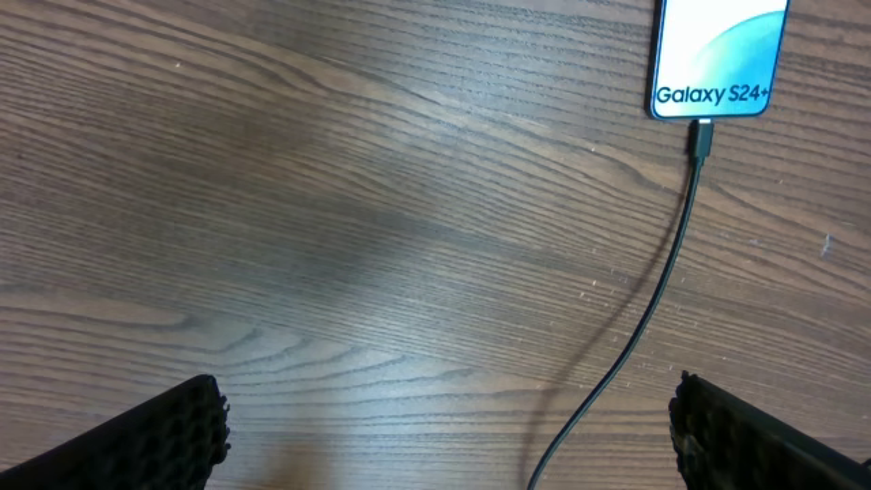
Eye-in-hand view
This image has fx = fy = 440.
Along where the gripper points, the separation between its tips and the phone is 20.1 cm.
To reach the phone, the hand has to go right.
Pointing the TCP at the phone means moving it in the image up.
